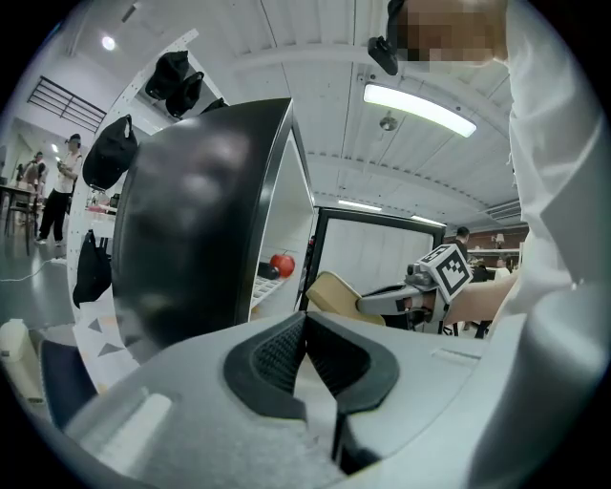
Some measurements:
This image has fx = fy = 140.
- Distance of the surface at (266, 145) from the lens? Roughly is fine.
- I'd estimate 110 millimeters.
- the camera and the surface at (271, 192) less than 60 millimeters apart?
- no
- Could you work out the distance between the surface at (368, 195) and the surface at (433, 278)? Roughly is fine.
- Estimated: 4540 millimeters.
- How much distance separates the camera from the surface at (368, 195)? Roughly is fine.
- Its depth is about 4071 millimeters.
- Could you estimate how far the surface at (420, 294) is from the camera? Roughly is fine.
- 175 millimeters from the camera.
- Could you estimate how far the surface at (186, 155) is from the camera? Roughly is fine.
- Estimated at 124 millimeters.
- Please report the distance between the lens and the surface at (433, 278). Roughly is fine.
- I'd estimate 164 millimeters.
